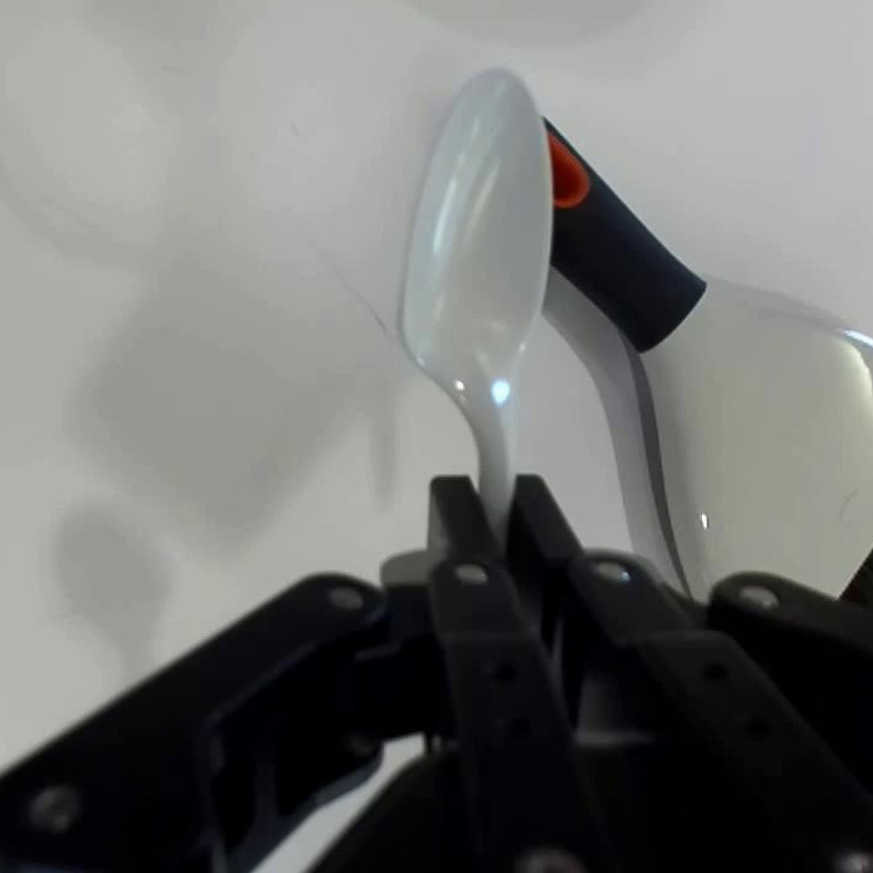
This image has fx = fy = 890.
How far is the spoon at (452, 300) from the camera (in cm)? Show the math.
Physical span ~ 3.0 cm
Endpoints: (401, 292), (539, 314)
Span in the image = sqrt((539 - 401)**2 + (314 - 292)**2) = 140 px
Distance from the camera = focal length * physical span / span in the image = 890 * 3.0 / 140 = 19.1 cm
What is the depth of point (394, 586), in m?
0.134
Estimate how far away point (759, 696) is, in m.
0.094
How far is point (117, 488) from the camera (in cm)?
28.9
